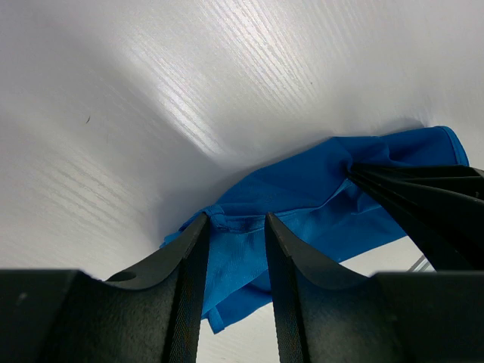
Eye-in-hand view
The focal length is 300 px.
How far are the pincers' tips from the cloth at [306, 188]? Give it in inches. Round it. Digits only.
3
